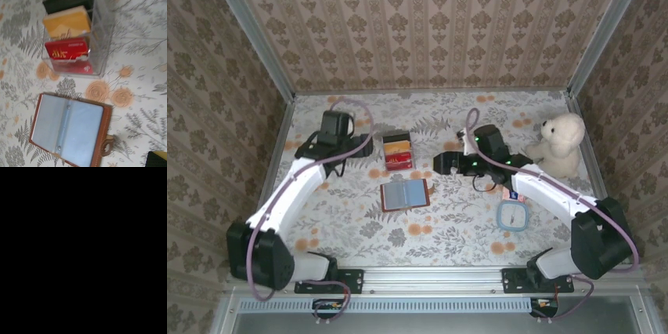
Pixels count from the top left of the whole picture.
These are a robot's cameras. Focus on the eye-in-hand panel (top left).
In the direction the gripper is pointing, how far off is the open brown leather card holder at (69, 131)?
15.3 centimeters
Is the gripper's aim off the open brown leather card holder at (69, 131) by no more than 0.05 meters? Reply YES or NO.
NO
